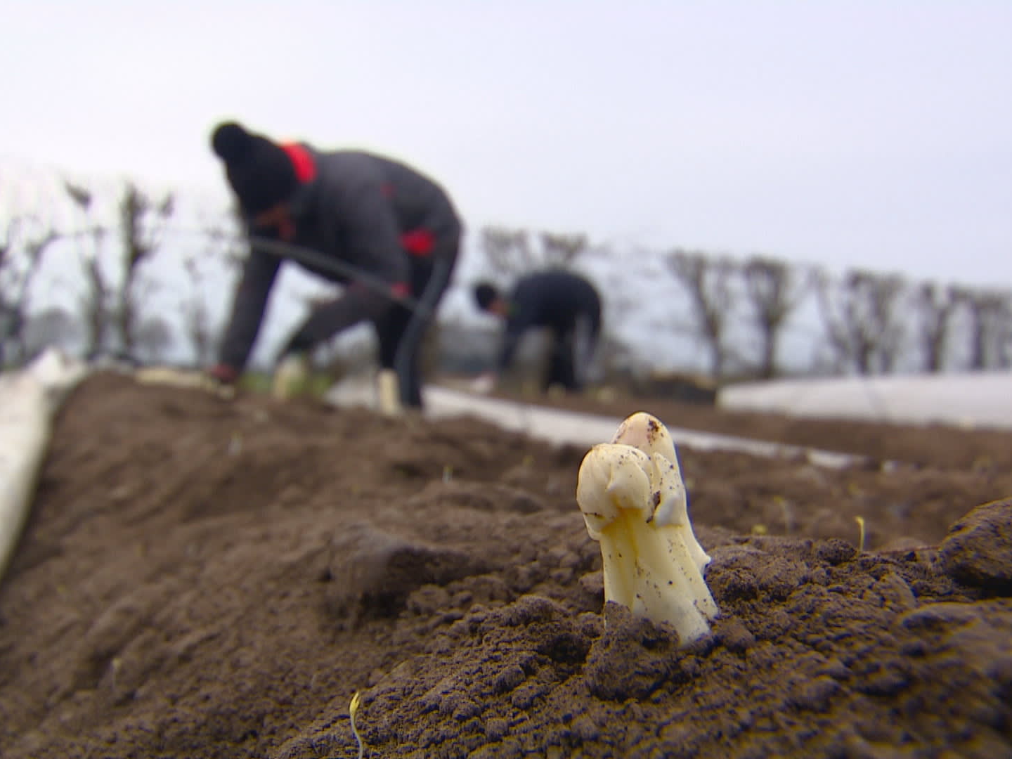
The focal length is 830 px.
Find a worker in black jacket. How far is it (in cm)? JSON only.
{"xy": [346, 238], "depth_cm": 270.3}
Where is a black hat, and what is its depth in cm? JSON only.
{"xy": [254, 168], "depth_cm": 245.9}
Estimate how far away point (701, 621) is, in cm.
84.9
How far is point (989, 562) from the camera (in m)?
0.825
